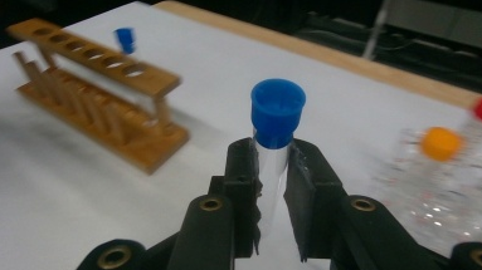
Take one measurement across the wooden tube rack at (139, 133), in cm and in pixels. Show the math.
Physical size ~ 25.4 cm
Opposite edges: (8, 29), (186, 139)
Size in the image = sqrt((186 - 8)**2 + (139 - 29)**2) = 209 px
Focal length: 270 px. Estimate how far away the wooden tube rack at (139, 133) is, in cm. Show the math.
Distance = focal length * physical size / size in the image = 270 * 25.4 / 209 = 32.8 cm
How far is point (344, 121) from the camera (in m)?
0.358
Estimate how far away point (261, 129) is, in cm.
7.5
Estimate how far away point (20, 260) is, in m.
0.223
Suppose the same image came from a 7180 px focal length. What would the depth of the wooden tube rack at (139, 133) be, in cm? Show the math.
Distance = focal length * physical size / size in the image = 7180 * 25.4 / 209 = 872.6 cm
